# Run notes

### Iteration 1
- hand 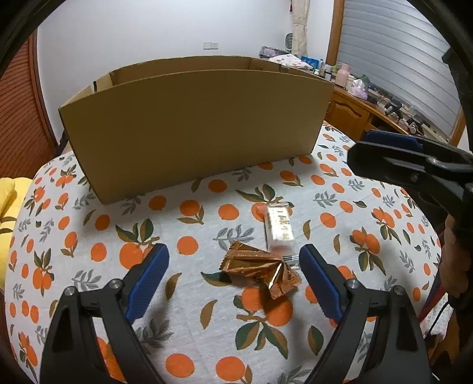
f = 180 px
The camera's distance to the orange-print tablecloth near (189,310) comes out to 11.4 cm.
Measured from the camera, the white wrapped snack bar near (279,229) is 15.4 cm away.

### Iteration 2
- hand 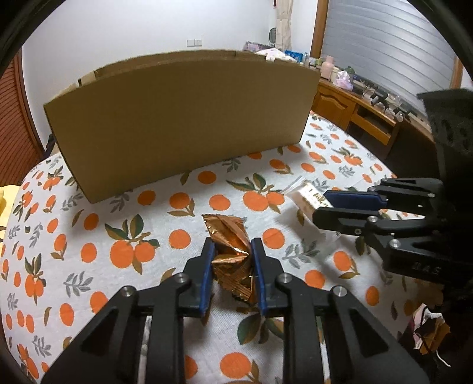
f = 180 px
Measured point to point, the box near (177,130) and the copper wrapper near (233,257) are 12.4 cm apart.
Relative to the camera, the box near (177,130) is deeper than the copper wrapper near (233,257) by 5.3 cm.
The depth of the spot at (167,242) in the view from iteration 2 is 14.2 cm.
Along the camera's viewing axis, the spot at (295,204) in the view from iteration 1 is 19.6 cm out.
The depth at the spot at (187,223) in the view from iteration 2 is 15.7 cm.
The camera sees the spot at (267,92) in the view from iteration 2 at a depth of 17.2 cm.
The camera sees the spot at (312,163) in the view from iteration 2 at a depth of 23.9 cm.
